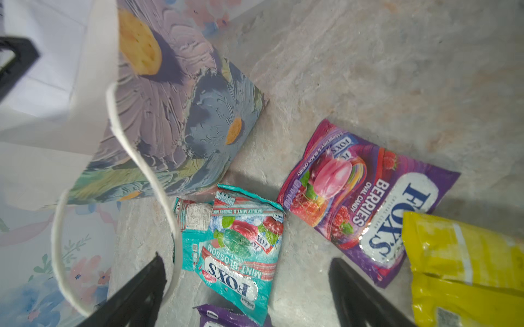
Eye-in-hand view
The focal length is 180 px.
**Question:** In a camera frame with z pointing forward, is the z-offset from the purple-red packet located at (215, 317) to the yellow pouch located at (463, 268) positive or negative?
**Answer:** negative

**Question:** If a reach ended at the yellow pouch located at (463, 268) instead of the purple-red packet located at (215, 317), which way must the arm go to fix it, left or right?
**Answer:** left

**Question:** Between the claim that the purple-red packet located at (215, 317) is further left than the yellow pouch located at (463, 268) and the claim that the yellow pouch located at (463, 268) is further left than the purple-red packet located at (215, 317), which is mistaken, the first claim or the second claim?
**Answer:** the second claim

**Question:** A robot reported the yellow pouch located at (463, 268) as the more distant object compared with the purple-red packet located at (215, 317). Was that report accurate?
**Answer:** no

